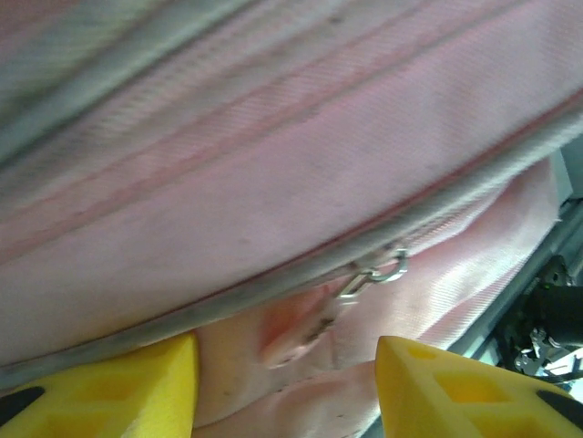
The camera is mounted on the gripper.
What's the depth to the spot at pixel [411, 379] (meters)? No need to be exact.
0.07 meters
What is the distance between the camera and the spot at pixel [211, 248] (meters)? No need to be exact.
0.07 meters
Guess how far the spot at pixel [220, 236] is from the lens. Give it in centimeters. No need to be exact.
7 centimeters
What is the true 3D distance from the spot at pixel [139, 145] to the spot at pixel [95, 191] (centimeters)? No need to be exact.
1 centimeter
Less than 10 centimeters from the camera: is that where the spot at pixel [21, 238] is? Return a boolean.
true
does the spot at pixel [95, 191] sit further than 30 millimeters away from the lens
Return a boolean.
true
